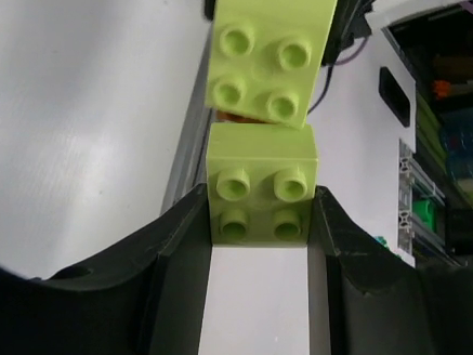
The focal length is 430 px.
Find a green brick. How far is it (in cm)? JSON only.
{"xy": [262, 199], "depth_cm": 12.7}
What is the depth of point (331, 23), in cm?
12.7
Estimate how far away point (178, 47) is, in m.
0.437
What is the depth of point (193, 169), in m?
0.427
